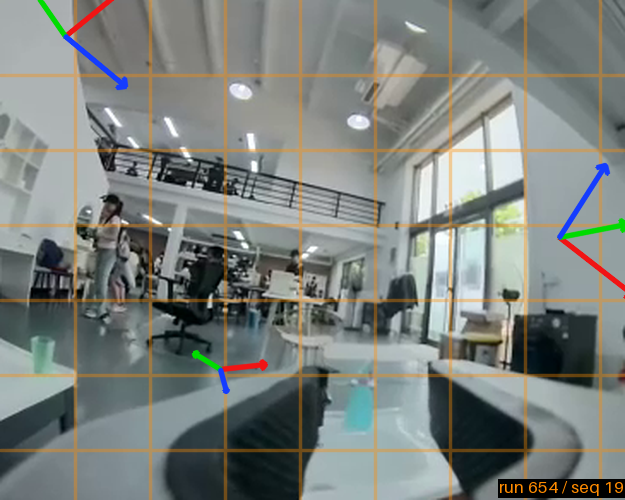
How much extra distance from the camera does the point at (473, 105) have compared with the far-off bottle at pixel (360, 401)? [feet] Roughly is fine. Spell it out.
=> ten feet
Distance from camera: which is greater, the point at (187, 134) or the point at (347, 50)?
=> the point at (187, 134)
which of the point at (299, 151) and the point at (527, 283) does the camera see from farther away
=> the point at (299, 151)
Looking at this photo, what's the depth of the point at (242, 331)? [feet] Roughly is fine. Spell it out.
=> fourteen feet
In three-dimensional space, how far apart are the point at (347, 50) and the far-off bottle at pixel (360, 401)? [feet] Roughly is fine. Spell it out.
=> twenty-one feet
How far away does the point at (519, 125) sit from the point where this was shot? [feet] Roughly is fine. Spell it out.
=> nine feet
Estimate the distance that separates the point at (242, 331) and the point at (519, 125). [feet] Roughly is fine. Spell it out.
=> eighteen feet
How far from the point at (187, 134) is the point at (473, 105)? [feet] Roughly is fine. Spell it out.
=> twenty-six feet
